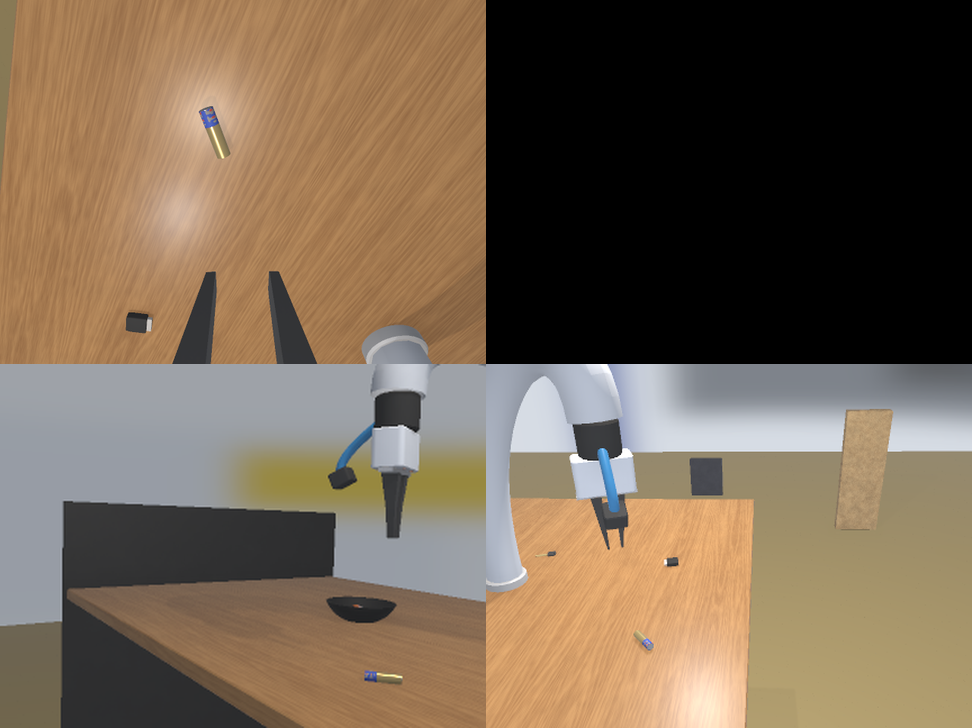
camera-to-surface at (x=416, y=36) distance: 24.6 centimeters.
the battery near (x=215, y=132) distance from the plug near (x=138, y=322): 29.2 centimeters.
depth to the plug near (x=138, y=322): 38.5 centimeters.
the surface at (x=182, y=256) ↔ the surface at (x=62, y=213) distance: 14.5 centimeters.
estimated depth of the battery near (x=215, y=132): 26.7 centimeters.
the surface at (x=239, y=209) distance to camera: 32.0 centimeters.
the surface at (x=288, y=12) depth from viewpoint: 23.7 centimeters.
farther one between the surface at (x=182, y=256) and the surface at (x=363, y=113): The surface at (x=182, y=256).
